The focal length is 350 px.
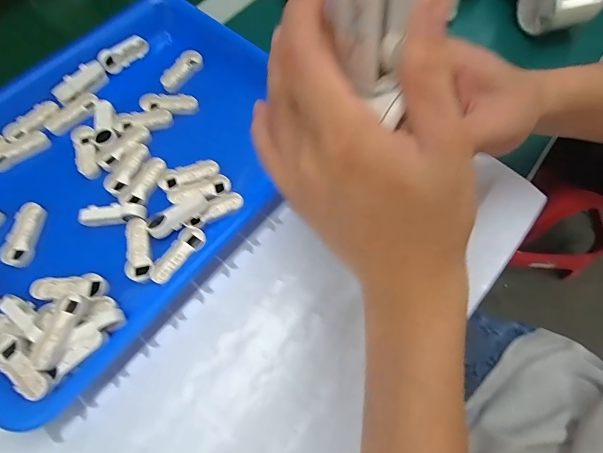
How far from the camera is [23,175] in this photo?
30.1 cm

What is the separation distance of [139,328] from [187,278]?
48 mm

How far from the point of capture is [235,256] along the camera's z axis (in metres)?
0.282

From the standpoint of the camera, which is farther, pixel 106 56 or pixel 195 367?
pixel 106 56

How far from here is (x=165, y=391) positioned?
0.246 meters

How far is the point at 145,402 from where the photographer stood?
9.51 inches

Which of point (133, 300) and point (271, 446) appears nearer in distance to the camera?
point (271, 446)

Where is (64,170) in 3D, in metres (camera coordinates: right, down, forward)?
(-0.207, -0.049, 0.306)

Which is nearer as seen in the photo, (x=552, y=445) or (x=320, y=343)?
(x=320, y=343)

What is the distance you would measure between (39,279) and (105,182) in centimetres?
8.9

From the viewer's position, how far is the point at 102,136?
0.309 m

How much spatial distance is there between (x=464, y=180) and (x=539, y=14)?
1.166ft

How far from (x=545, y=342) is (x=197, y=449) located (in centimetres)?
39.1

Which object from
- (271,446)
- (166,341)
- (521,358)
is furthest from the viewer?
(521,358)

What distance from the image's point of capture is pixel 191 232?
284mm

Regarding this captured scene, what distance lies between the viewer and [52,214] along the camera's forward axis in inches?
11.50

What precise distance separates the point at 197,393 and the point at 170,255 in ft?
0.339

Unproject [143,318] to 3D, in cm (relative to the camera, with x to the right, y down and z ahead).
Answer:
(-11.7, 6.8, 25.9)

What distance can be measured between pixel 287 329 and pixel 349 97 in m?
0.184

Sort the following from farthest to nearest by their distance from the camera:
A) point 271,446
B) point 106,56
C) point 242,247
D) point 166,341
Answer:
1. point 106,56
2. point 242,247
3. point 166,341
4. point 271,446

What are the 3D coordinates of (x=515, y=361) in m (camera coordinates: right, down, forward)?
(0.241, 0.151, 0.395)

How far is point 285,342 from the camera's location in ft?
0.852

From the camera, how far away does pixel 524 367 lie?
0.388 meters
